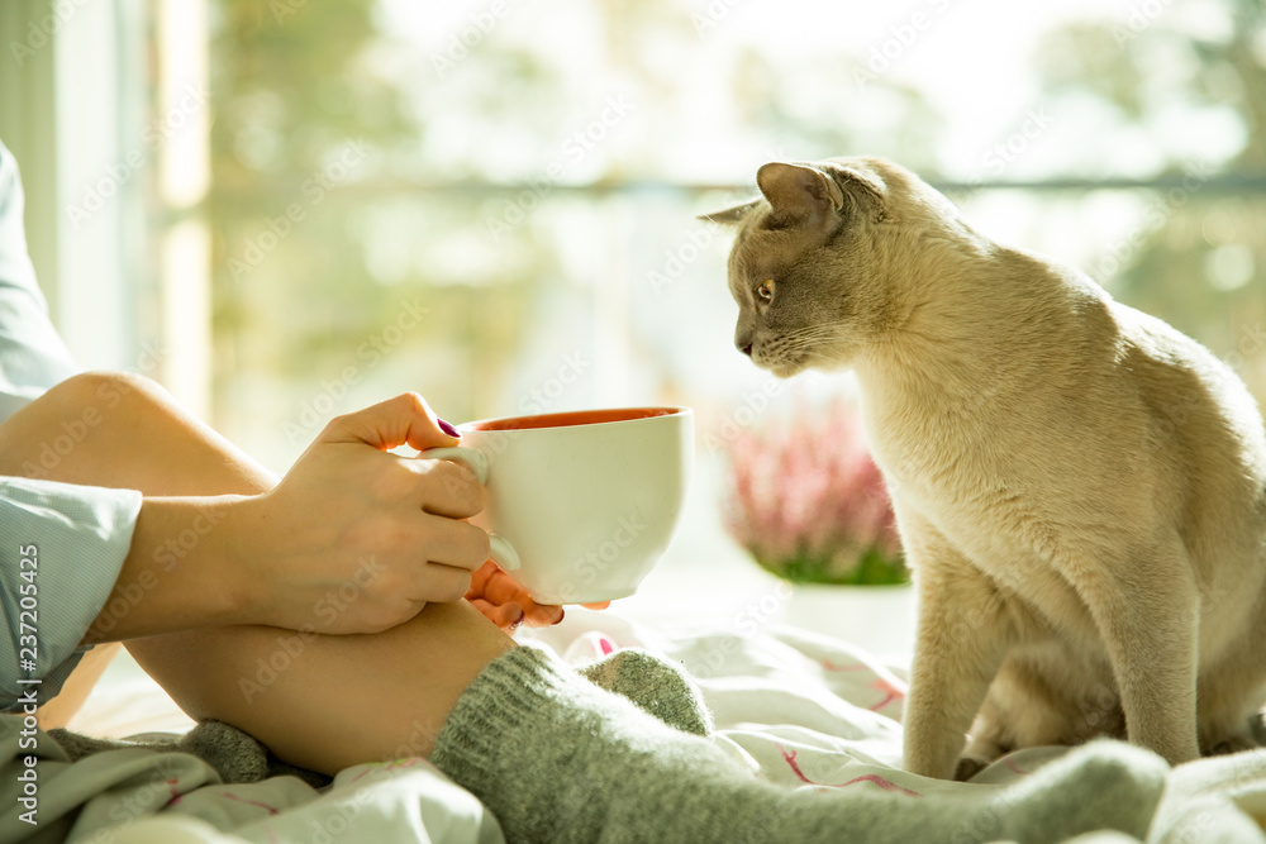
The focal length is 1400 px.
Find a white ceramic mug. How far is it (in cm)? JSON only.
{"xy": [579, 496], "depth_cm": 72.6}
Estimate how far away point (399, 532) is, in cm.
73.2
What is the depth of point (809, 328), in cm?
93.4
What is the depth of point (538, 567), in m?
0.749
